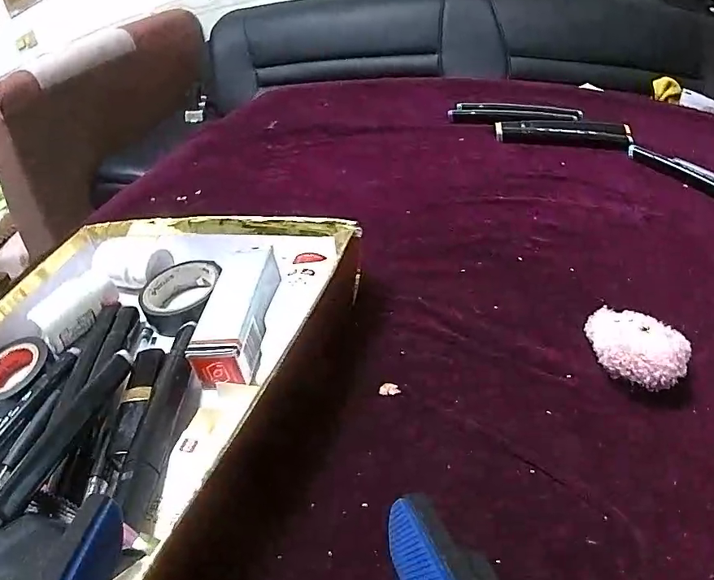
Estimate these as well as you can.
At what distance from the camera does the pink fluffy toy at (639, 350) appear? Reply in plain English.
That's 21.1cm.
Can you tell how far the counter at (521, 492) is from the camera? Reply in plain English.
It's roughly 18.5cm from the lens.
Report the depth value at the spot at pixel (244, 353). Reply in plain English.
Close to 24.3cm.
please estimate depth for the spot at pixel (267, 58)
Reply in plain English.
Looks like 149.7cm.
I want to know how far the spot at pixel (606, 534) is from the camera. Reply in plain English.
Somewhere near 16.4cm.
